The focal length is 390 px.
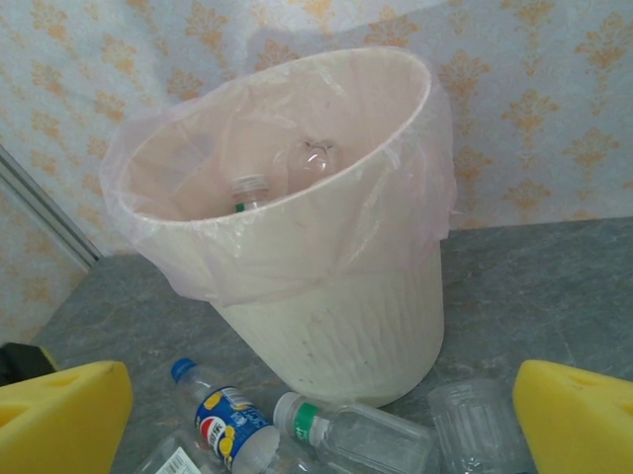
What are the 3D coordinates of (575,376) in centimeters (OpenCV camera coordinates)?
(5.4, 3.0, 8.1)

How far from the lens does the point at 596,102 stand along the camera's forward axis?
1.416 feet

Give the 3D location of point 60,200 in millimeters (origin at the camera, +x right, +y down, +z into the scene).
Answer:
(-518, -66, 765)

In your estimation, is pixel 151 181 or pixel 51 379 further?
pixel 151 181

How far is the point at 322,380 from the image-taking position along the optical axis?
36.3cm

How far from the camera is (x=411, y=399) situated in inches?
16.12

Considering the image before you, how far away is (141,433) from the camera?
18.80 inches

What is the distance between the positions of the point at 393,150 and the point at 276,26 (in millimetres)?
315

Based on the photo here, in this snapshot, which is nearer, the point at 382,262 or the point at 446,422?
the point at 382,262

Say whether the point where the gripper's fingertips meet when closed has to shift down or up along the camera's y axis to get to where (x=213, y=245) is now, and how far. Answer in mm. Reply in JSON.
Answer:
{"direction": "up", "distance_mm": 28}

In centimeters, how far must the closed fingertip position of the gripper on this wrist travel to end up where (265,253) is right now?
14.3

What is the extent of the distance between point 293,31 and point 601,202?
45.5 centimetres

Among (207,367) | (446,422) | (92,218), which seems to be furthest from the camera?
(92,218)

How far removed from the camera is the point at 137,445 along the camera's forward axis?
0.466m

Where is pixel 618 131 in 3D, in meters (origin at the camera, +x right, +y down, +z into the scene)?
(0.349, -0.119, 0.448)

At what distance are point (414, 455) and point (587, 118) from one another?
41.5cm

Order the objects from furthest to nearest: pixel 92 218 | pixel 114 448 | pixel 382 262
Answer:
pixel 92 218 → pixel 382 262 → pixel 114 448

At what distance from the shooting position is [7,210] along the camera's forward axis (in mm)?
714

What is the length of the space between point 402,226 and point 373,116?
0.645 feet

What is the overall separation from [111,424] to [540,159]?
1.770 ft

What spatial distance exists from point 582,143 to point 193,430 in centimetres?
58.4

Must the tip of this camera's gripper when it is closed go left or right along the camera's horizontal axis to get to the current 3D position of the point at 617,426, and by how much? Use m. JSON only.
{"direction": "right", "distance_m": 0.048}

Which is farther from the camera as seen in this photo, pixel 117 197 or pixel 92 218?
pixel 92 218

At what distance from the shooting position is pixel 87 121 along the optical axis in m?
0.611

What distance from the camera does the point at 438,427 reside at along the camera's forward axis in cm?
33.2

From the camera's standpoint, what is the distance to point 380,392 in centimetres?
38.9

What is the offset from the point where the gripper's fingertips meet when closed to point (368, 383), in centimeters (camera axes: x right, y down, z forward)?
(4.6, 10.9, 27.8)
